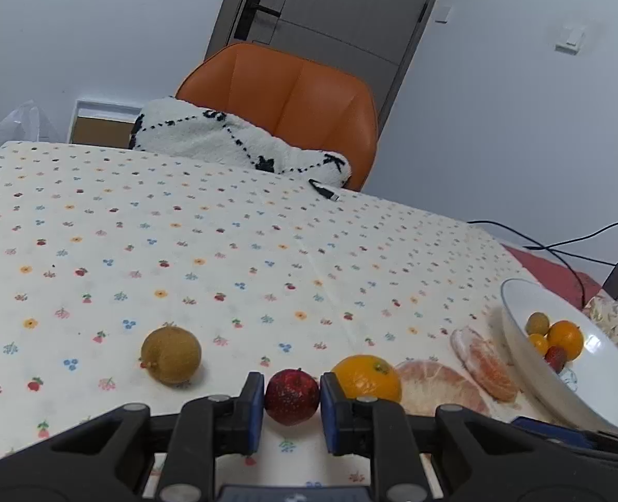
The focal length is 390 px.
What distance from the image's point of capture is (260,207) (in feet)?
1.216

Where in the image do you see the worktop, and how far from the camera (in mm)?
(195,255), 261 mm

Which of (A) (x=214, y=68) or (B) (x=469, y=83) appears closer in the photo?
(A) (x=214, y=68)

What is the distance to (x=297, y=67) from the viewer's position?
87.9cm

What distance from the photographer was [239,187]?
0.397 metres

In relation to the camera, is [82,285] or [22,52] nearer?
[82,285]

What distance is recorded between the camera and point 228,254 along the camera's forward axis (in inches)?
10.94

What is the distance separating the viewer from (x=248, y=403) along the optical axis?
0.352ft

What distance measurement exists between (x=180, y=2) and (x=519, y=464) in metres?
1.642

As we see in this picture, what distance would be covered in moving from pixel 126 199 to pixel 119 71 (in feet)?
4.423

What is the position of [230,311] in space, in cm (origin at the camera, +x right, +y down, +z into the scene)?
(-4.7, 3.5, 22.4)

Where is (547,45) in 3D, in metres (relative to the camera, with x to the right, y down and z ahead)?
(0.777, -0.693, 0.952)

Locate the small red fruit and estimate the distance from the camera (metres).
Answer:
[292, 396], 0.140 metres

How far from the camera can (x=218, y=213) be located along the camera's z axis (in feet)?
1.082

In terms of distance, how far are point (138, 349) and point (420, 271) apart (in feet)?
0.908

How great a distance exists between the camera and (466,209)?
126.4 cm

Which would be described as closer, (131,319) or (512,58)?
(131,319)

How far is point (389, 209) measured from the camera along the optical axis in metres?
0.511

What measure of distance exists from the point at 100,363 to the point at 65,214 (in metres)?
0.148
